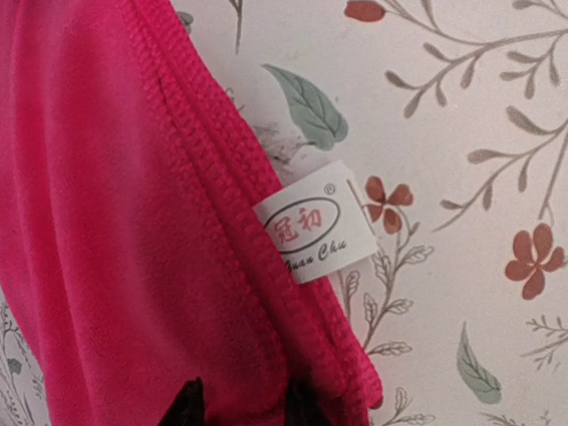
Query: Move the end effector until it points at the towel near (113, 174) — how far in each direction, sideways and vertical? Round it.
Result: left 4 centimetres / up 6 centimetres
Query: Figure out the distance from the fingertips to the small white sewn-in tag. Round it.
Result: 5 centimetres
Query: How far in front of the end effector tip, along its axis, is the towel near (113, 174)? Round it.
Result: 4 centimetres
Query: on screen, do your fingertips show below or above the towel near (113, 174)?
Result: below
